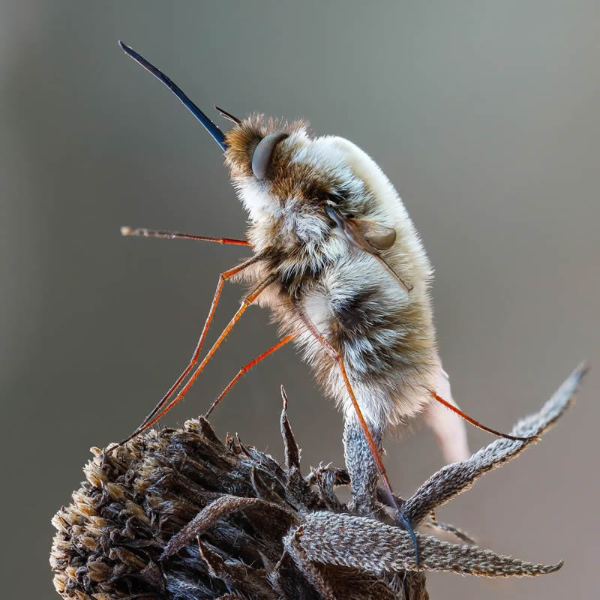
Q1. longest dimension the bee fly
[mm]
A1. It's about 18 millimetres long.

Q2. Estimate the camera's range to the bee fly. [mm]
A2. That's 27 millimetres.

